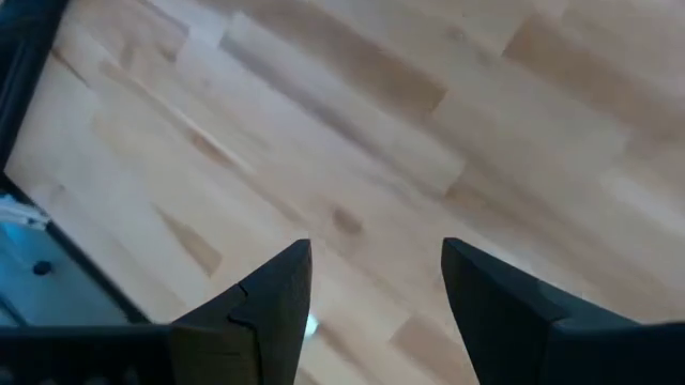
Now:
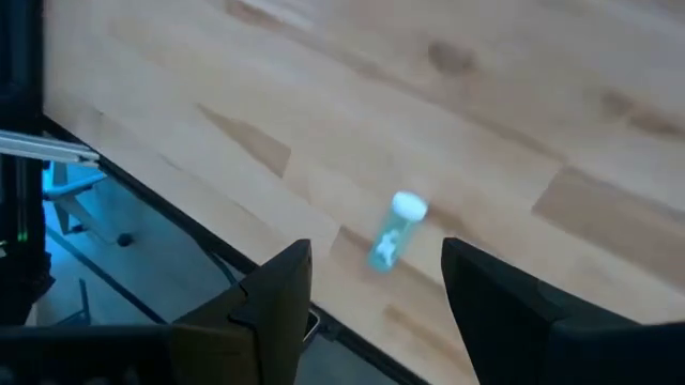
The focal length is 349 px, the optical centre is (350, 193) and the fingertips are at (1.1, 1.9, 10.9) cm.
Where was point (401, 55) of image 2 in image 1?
[315, 211]
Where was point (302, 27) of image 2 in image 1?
[247, 171]
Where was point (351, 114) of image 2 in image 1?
[274, 243]
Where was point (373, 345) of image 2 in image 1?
out of view
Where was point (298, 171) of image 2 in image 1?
[224, 275]
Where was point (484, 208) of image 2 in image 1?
[357, 332]
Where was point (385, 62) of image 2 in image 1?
[304, 213]
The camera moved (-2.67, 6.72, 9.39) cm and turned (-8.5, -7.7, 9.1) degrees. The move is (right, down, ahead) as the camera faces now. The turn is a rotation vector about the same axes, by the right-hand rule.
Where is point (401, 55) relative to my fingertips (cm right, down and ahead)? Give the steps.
Same point in image 1: (315, 211)
Lens distortion: small
With the camera's turn undone = (315, 211) rotated by (8.5, 7.7, -9.1) degrees = (361, 161)
Parallax in y = 161 - 55 = 106 px
Pixels from centre = 161 - 193 = -32 px
Depth = (focal length × move down - pixels from centre × move ahead) / parallax = (349 × 6.72 - (-32) × 9.39) / 106 = (2345.28 - (-300.48)) / 106 = 2645.76 / 106 = 25.0 cm
Right of the camera = (x - centre x) × depth / focal length = (401 - 350) × 25.0 / 349 = 3.7 cm
Down from the camera = (y - centre y) × depth / focal length = (55 - 193) × 25.0 / 349 = -9.9 cm
Offset = (right, down, depth) - fingertips = (3.7, -9.9, 25.0) - (1.1, 1.9, 10.9) = (2.6, -11.8, 14.1) cm
If I closed now, would that point be between the fingertips? no
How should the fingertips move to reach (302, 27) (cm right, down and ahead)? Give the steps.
Same point in image 1: (247, 171)
Lens distortion: small
With the camera's turn undone = (247, 171) rotated by (8.5, 7.7, -9.1) degrees = (289, 133)
Parallax in y = 133 - 27 = 106 px
Pixels from centre = 133 - 193 = -60 px
Depth = (focal length × move down - pixels from centre × move ahead) / parallax = (349 × 6.72 - (-60) × 9.39) / 106 = (2345.28 - (-563.4)) / 106 = 2908.68 / 106 = 27.4 cm
Right of the camera ≈ -3.8 cm
Down from the camera ≈ -13.3 cm
Offset = (right, down, depth) - fingertips = (-3.8, -13.3, 27.4) - (1.1, 1.9, 10.9) = (-4.9, -15.2, 16.5) cm
If I closed now, would that point be between the fingertips? no
